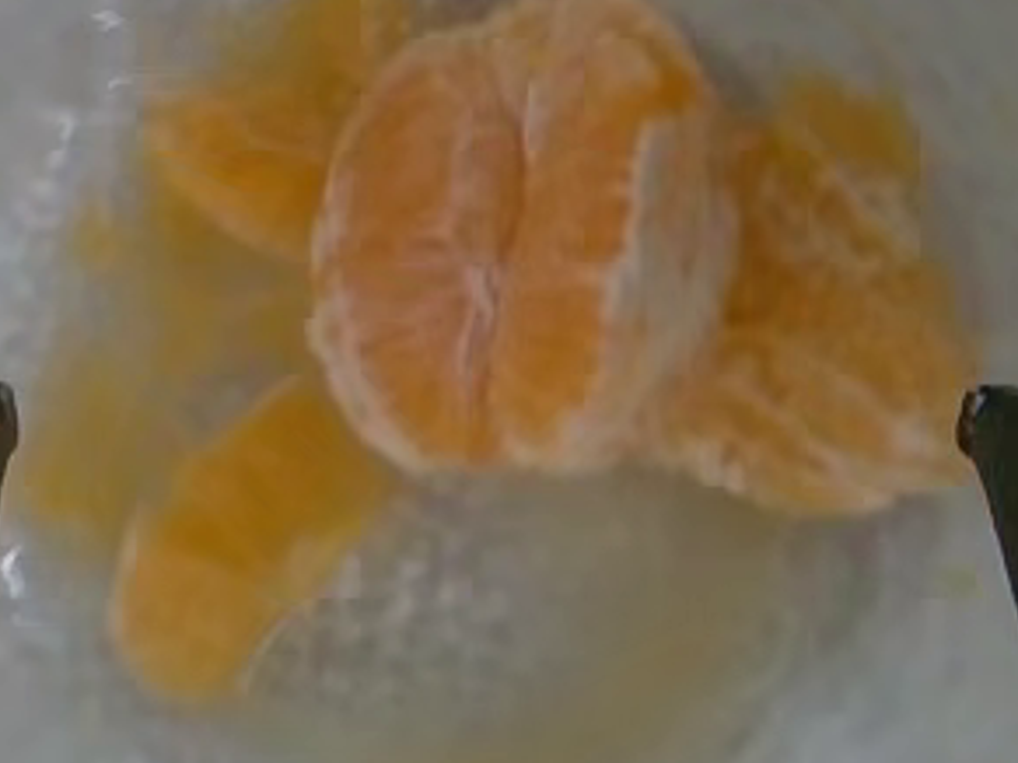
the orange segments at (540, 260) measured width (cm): 4.7
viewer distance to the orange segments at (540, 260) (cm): 14.7
